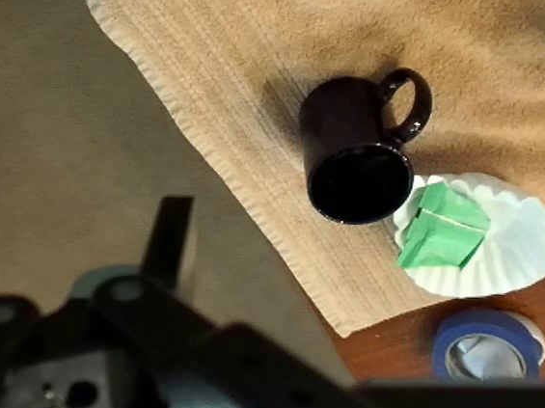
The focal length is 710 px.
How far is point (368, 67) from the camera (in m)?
0.585
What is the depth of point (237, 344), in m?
0.094
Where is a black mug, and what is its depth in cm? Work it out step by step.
Pixel: (357, 167)
Edge pixels: (361, 78), (378, 219)
Span in the image = √((378 - 361)² + (219 - 78)²) = 142 px
Physical span ≈ 11.6 cm
Distance from the camera = focal length × physical span / span in the image = 710 × 11.6 / 142 = 58.0 cm
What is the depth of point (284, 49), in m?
0.576
